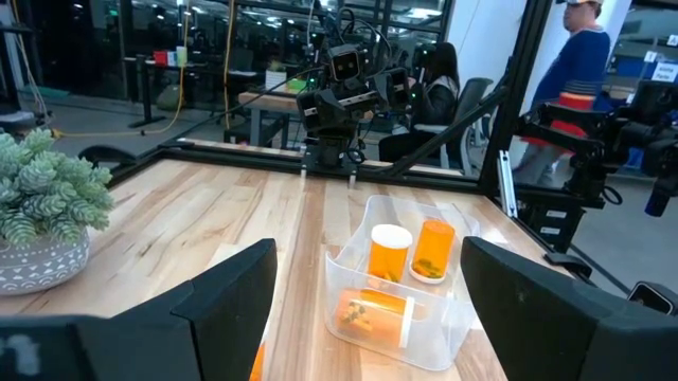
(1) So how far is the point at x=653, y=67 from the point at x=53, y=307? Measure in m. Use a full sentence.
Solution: distance from the point at x=653, y=67 to the point at x=53, y=307 is roughly 4.803 meters
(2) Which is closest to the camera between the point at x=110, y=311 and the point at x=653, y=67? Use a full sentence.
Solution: Comparing the point at x=110, y=311 with the point at x=653, y=67, the nearer to the camera is the point at x=110, y=311.
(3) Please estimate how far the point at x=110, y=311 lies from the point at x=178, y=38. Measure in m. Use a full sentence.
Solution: The Euclidean distance from the point at x=110, y=311 to the point at x=178, y=38 measures 4.107 meters.
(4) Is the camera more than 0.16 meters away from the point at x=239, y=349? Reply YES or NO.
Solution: NO
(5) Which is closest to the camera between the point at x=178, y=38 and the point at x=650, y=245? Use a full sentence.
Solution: In this photo, of the point at x=178, y=38 and the point at x=650, y=245, the one closer to the camera is the point at x=650, y=245.
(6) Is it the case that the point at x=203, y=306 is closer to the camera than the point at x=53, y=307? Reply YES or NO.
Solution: YES
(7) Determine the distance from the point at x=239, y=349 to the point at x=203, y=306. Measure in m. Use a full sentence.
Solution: The point at x=239, y=349 and the point at x=203, y=306 sit about 0.021 meters from each other.
